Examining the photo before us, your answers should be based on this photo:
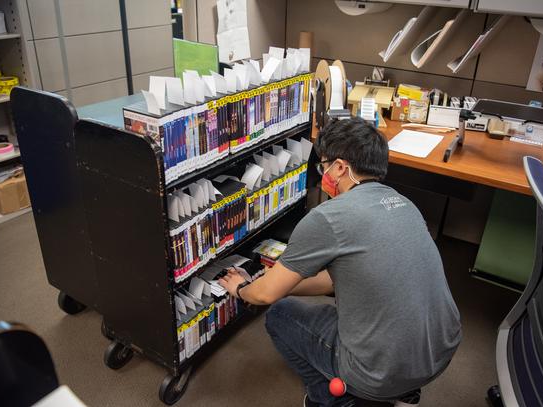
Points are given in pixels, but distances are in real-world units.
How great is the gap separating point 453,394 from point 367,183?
110 centimetres

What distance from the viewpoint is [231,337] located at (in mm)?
2162

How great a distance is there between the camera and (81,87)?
3281 millimetres

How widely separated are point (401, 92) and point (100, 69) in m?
2.11

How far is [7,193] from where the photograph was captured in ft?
9.60

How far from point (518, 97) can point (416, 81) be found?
55 centimetres

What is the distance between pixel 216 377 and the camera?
1947mm

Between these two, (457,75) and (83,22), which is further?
(83,22)

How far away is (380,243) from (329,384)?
22.5 inches

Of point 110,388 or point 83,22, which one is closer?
point 110,388

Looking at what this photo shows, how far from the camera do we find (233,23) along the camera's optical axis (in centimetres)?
272

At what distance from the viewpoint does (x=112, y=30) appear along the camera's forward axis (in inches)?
133

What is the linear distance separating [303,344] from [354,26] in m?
2.00

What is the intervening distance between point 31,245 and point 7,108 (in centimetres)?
103

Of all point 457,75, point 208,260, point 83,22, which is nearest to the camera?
point 208,260

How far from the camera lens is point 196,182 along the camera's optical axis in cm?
171

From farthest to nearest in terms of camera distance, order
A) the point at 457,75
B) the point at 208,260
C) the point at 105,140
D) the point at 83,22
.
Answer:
1. the point at 83,22
2. the point at 457,75
3. the point at 208,260
4. the point at 105,140

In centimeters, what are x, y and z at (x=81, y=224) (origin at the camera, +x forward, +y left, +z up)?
(184, 74, -8)

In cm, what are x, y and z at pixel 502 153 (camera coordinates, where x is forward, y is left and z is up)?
(221, -109, 24)

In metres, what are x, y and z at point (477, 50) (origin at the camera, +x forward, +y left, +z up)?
(2.39, -1.05, 0.78)

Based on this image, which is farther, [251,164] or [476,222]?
[476,222]

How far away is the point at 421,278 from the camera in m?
1.29

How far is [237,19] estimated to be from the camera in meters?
2.73
